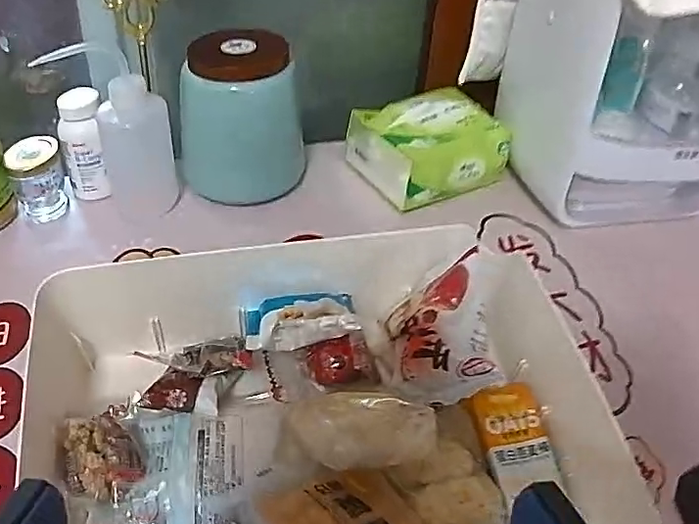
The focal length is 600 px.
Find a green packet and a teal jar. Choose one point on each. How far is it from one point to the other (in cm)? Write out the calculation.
Green packet: at (423, 149), depth ≈ 50.0 cm
Teal jar: at (244, 154), depth ≈ 50.0 cm
Difference across the image ≈ 15.6 cm
Depth difference = 50.0 − 50.0 = 0.0 cm
Total distance = √(difference across the image² + depth difference²) = √(15.6² + 0.0²) = 15.6 cm
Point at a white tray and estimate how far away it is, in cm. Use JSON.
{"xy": [102, 309], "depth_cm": 39.0}
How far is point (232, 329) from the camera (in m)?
0.426
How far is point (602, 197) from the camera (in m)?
0.499
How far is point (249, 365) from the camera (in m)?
0.380
